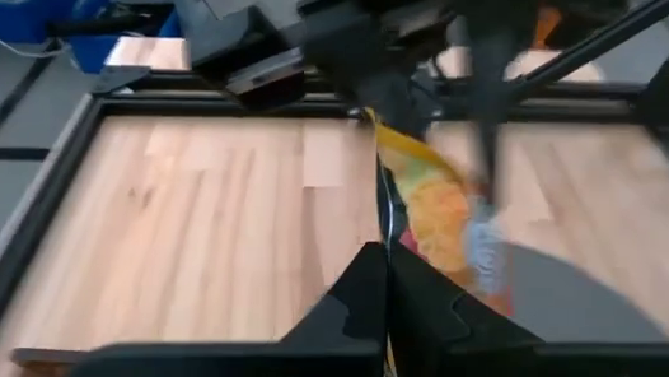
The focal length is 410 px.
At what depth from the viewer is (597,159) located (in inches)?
20.13

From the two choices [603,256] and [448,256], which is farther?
[603,256]

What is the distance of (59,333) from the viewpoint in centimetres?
34.2

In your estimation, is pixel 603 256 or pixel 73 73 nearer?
pixel 603 256

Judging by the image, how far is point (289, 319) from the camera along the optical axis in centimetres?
35.8

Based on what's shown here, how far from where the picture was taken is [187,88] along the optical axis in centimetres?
54.5

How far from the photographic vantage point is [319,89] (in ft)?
1.832

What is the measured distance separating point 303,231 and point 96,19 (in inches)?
78.49

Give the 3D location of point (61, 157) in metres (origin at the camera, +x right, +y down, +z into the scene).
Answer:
(-0.294, -0.033, 0.451)

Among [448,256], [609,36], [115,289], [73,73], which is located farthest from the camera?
[73,73]

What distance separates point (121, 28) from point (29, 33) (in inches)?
21.16

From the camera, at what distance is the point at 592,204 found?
1.510 ft

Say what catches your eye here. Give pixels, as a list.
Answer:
- sachet [386,229]

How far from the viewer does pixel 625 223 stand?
1.457 ft

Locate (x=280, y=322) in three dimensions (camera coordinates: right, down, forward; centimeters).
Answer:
(-4.6, 11.6, 35.6)

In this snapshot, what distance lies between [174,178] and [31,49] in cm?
220.0

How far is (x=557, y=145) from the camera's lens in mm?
524

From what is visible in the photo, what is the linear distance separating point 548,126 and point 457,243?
1.672ft
